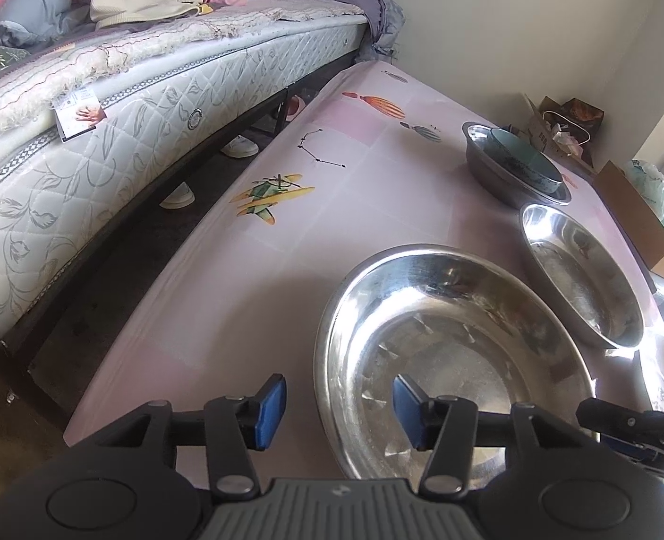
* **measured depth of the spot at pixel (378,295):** 203 millimetres
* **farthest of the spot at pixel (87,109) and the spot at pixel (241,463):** The spot at pixel (87,109)
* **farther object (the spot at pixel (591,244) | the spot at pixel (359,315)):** The spot at pixel (591,244)
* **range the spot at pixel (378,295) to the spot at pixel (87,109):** 385 millimetres
